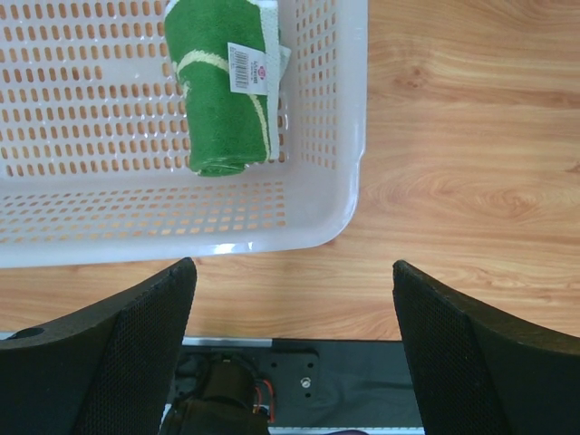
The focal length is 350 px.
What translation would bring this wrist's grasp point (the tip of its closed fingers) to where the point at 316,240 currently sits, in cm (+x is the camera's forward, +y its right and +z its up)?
(9.7, 1.5, 0.6)

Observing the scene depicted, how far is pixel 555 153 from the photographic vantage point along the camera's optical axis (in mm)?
345

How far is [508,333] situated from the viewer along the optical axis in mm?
75

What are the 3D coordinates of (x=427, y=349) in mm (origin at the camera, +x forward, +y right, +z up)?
(109, 41, -40)

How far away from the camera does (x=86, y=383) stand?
0.072m

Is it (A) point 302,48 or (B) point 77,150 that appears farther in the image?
(B) point 77,150

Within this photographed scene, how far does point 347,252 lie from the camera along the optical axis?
0.363 metres

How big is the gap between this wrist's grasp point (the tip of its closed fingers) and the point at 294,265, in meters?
0.217

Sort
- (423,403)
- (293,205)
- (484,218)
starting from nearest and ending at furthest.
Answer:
(423,403), (293,205), (484,218)

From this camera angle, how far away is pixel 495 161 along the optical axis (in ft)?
1.131

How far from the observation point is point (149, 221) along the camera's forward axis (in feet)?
0.880

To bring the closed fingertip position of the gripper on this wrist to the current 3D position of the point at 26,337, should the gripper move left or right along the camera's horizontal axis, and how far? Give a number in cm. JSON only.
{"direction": "left", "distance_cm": 5.2}

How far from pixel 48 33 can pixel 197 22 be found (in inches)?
6.09

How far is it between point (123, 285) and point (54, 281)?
6.9cm

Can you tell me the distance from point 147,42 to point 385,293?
330 mm

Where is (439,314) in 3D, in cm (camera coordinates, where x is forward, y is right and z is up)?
(10.0, 4.1, -2.7)

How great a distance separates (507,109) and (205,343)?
0.386m

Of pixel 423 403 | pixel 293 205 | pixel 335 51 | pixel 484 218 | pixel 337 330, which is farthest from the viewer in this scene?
pixel 337 330

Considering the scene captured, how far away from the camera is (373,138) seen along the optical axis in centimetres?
33.2

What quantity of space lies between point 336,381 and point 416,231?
0.194 meters

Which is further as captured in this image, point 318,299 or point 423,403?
point 318,299

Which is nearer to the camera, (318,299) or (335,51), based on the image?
(335,51)

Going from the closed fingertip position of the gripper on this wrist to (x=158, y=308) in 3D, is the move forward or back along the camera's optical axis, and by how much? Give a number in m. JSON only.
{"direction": "back", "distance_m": 0.041}

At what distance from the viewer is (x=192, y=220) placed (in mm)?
267

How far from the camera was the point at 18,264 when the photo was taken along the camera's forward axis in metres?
0.236

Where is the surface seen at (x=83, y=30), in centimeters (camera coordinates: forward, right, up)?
(29.3, -17.8, 15.9)

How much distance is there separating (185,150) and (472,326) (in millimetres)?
293
